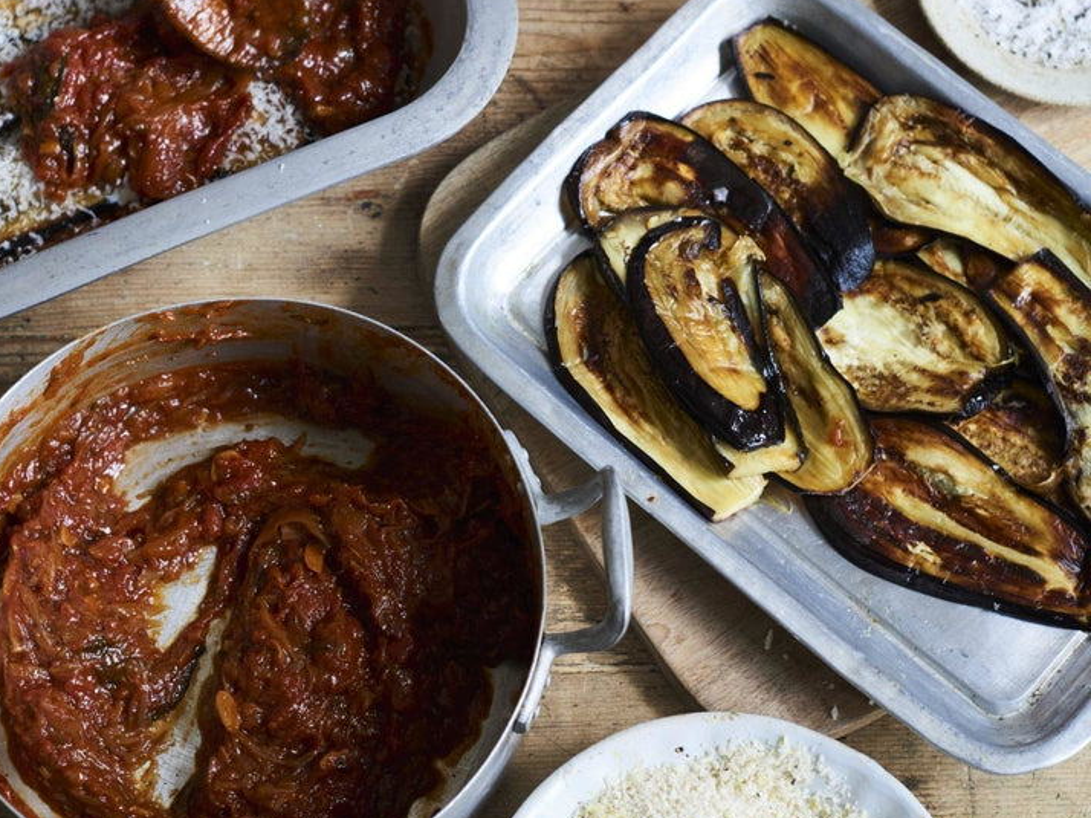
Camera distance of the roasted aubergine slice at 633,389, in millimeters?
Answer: Around 887 mm.
